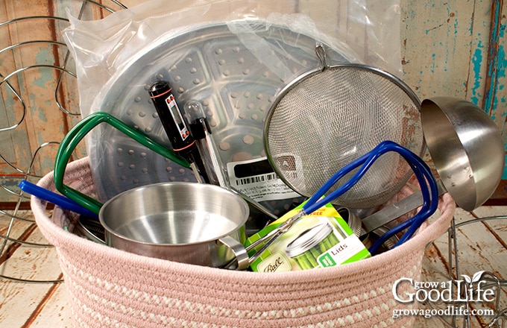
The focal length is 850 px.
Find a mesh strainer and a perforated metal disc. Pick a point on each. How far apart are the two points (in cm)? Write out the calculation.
Mesh strainer: at (343, 130), depth ≈ 88.5 cm
Perforated metal disc: at (207, 83), depth ≈ 89.2 cm
Gap across the image ≈ 15.0 cm
Depth gap = 89.2 − 88.5 = 0.7 cm
Distance = √(gap across the image² + depth gap²) = √(15.0² + 0.7²) = 15.0 cm
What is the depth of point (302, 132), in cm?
89.0
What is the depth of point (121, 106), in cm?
88.8
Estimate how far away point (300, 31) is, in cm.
87.5
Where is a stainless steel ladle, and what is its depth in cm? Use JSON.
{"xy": [455, 156], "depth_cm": 82.6}
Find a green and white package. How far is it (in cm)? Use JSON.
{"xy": [309, 243], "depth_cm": 78.5}
